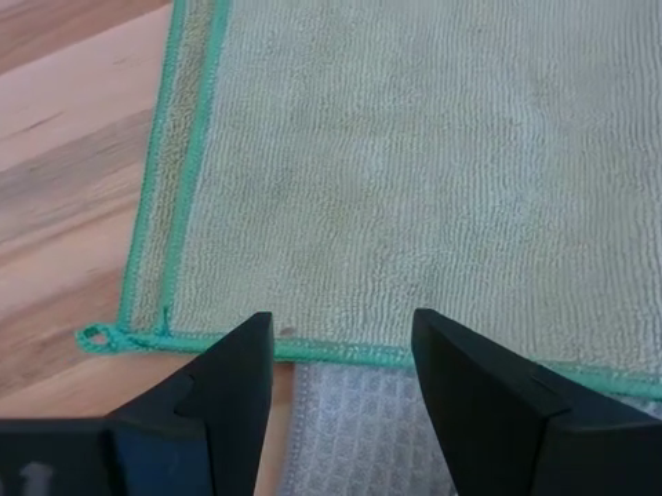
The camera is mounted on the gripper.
Q: Please report the distance between the lens and point column 603, row 325. A rough figure will do.
A: 17 cm
Q: How far from point column 599, row 208 is point column 186, row 168? A rough figure will do.
A: 16 cm
Q: Point column 242, row 451 or point column 520, row 120, which one's closer?
A: point column 242, row 451
